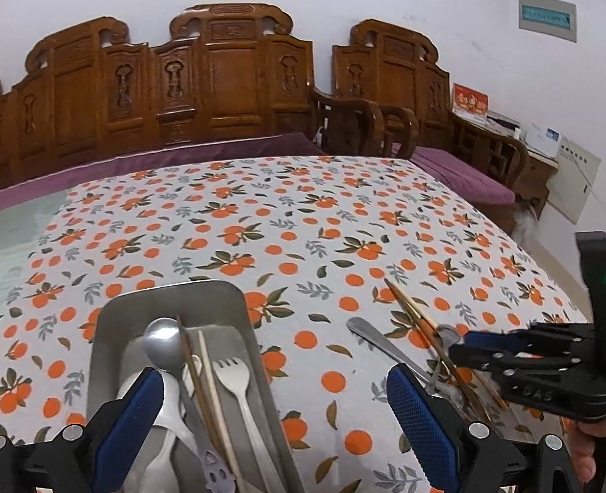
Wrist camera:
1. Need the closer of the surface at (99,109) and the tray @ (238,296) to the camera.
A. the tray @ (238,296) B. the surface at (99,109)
A
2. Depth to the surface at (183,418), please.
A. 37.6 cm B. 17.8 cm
B
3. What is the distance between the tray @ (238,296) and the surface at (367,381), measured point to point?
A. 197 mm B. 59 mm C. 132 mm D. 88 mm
C
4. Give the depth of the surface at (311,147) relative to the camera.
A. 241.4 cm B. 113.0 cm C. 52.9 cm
B
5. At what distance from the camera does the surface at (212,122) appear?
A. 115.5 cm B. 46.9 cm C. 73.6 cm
A
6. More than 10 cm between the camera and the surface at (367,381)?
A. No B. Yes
B
